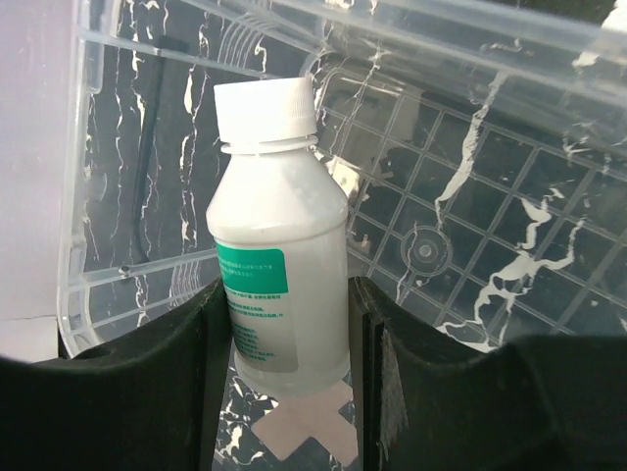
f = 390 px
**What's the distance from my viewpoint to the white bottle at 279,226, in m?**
0.106 m

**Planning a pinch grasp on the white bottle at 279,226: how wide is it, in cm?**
4.0 cm

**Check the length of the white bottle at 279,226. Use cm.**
9.9 cm

